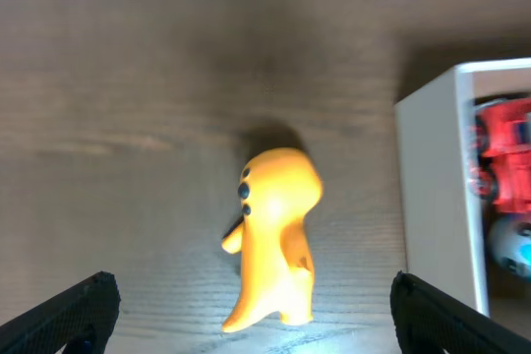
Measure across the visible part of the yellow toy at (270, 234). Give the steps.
True span ≈ 13.0 cm
Opposite edges: (264, 316), (277, 148)
Span in the image = √((277 − 264)² + (316 − 148)²) = 169 px
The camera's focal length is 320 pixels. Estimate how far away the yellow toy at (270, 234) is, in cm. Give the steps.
Depth = focal length × true span ÷ span in the image = 320 × 13.0 ÷ 169 = 24.6 cm
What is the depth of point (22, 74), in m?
0.314
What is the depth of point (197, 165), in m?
0.306
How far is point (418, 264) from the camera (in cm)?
27.8
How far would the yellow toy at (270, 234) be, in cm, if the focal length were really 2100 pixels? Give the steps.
Depth = focal length × true span ÷ span in the image = 2100 × 13.0 ÷ 169 = 161.5 cm
